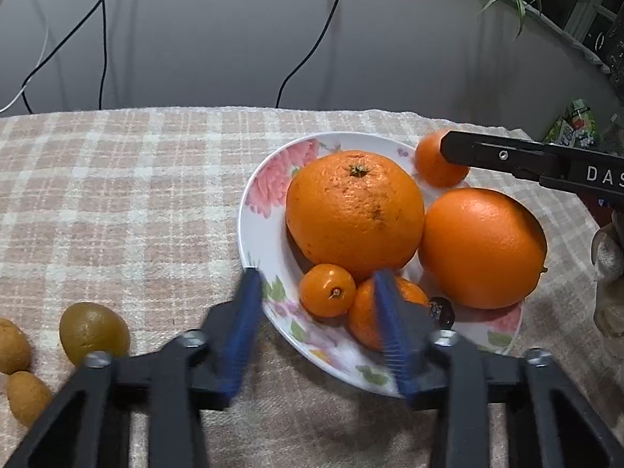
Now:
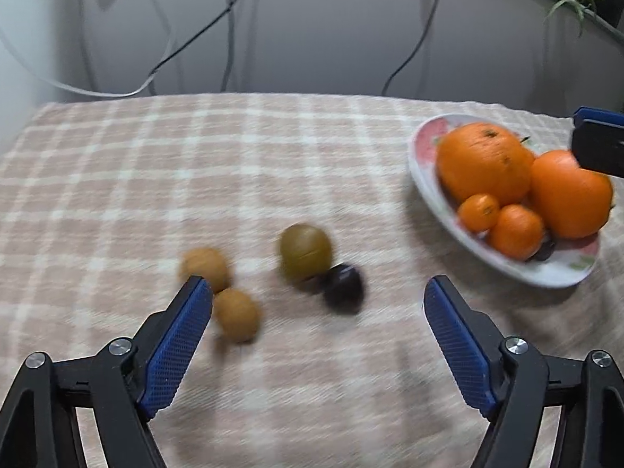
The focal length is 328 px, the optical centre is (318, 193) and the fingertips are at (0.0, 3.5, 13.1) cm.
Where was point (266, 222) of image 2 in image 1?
[72, 285]
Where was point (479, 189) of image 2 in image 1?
[333, 255]
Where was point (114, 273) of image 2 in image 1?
out of view
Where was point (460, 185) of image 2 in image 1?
[307, 246]
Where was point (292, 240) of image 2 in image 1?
[70, 325]
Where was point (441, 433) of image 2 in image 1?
out of view
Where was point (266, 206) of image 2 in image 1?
[75, 263]
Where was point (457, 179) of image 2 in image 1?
[304, 238]
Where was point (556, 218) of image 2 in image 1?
[459, 282]
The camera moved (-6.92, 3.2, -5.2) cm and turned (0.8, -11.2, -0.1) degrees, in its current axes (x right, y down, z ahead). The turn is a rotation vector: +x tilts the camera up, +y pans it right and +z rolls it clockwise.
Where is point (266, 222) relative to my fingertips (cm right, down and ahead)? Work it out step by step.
Match in image 1: (72, 285)
Lens distortion: too large to triangulate
Depth ≈ 20.5 cm
Right of the camera = (x - centre x) · depth / focal length = (266 - 318) · 20.5 / 328 = -3.2 cm
Down from the camera = (y - centre y) · depth / focal length = (222 - 193) · 20.5 / 328 = 1.8 cm
From the fingertips = (right, down, depth) - fingertips = (-3.2, 1.8, 20.5) - (0.0, 3.5, 13.1) = (-3.2, -1.7, 7.4) cm
Between the fingers? no
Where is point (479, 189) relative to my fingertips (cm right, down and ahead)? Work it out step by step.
Match in image 1: (333, 255)
Lens distortion: too large to triangulate
Depth ≈ 19.4 cm
Right of the camera ≈ 10.4 cm
Down from the camera ≈ -0.2 cm
From the fingertips = (right, down, depth) - fingertips = (10.4, -0.2, 19.4) - (0.0, 3.5, 13.1) = (10.4, -3.7, 6.3) cm
Between the fingers? no
